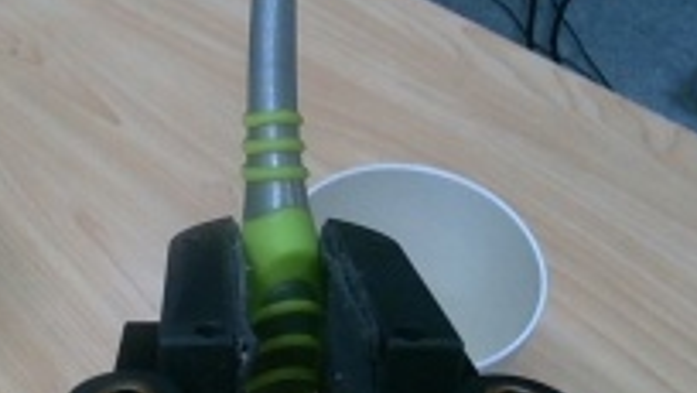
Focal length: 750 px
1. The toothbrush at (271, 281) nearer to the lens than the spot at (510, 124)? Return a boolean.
true
